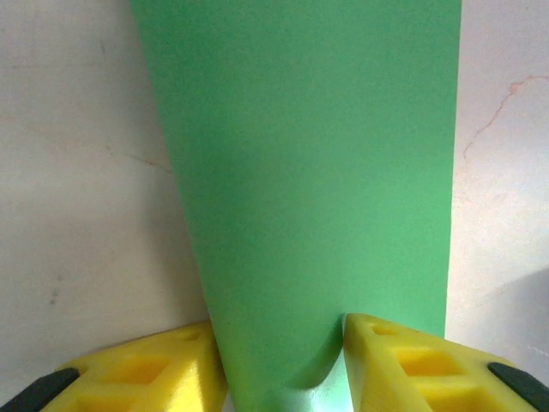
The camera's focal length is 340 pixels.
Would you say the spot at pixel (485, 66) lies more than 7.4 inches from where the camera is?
No.
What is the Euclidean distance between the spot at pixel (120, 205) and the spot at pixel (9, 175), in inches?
0.8 inches.
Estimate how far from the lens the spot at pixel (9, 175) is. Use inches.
2.4 inches.
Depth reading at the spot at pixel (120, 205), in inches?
2.8 inches.
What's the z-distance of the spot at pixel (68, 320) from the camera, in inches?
2.8 inches.
